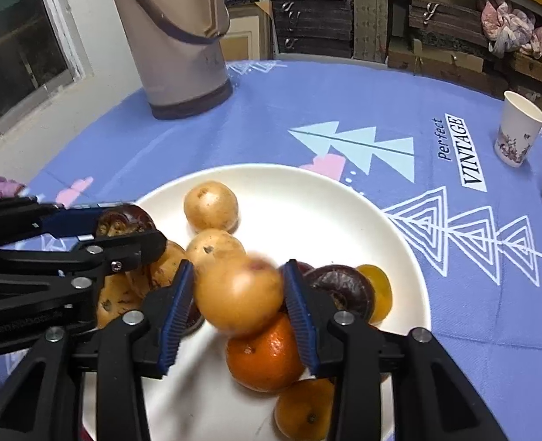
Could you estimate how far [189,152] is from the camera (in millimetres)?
327

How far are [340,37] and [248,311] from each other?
52.00 inches

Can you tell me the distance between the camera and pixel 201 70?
36.0 cm

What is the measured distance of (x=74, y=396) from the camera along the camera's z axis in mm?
49

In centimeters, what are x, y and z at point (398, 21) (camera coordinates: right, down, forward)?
(80.2, -112.4, 111.6)

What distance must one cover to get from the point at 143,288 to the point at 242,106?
1.093 feet

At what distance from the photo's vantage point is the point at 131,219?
135 millimetres

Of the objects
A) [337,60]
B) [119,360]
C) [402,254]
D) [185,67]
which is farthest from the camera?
[337,60]

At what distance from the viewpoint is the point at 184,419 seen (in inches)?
5.15

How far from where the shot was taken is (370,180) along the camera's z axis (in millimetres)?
261

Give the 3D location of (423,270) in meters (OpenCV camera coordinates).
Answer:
(0.125, 0.042, 0.190)

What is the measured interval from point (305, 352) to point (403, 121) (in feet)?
1.153

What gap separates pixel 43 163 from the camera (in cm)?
90.4

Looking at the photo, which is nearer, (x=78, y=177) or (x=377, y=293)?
(x=377, y=293)

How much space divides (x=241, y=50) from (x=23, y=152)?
1.175 m

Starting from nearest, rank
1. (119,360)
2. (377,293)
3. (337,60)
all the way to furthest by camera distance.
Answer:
(119,360) < (377,293) < (337,60)

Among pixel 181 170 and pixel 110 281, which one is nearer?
pixel 110 281

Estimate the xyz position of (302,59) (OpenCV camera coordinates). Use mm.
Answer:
(177, -788, 1149)

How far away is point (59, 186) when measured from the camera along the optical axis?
317 mm

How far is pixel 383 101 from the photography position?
1.192 feet

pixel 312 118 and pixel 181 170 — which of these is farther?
pixel 312 118

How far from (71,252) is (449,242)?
26.8cm

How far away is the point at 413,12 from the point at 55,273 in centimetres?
132.6
